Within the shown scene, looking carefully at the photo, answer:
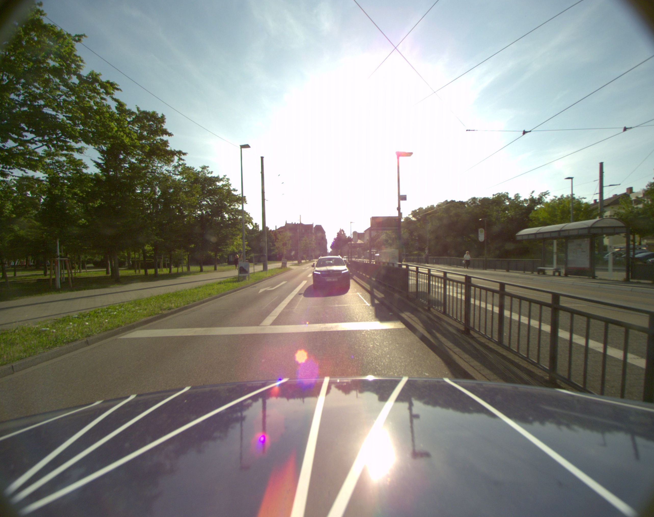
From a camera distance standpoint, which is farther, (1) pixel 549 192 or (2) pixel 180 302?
(1) pixel 549 192

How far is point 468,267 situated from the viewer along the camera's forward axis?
69.8 feet

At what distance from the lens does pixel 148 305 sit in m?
7.61

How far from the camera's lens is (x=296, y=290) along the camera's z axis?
11.7 meters

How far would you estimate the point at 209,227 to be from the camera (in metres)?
22.5

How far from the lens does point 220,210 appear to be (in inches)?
867

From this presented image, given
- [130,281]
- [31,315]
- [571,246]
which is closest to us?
[31,315]

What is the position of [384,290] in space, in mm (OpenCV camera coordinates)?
(2238, 1236, 9008)

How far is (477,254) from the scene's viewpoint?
43720mm

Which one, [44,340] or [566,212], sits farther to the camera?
[566,212]

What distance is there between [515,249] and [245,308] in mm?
35562

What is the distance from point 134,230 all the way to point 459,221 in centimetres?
4511

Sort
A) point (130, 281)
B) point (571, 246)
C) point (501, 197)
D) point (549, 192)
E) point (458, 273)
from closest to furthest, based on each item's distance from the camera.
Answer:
point (571, 246)
point (130, 281)
point (458, 273)
point (549, 192)
point (501, 197)

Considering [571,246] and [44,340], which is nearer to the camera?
[44,340]

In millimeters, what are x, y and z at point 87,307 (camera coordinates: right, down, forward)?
(-7682, 1586, 7413)

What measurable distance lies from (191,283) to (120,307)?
21.9 feet

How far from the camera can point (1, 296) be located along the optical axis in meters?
9.98

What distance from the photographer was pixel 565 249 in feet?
44.5

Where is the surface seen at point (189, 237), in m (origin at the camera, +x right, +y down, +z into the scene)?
(-13.14, -1.95, 22.19)

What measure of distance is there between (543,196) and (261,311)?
182ft

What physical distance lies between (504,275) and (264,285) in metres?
15.4

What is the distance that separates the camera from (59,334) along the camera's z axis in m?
4.81

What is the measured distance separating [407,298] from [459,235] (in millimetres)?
42634
